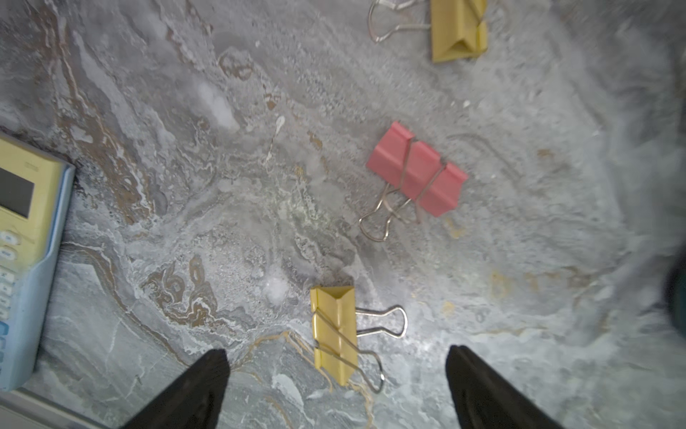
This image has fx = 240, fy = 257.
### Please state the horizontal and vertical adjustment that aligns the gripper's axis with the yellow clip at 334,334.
left: 0.1 centimeters and down: 3.1 centimeters

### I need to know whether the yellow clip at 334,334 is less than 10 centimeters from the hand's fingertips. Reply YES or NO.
YES

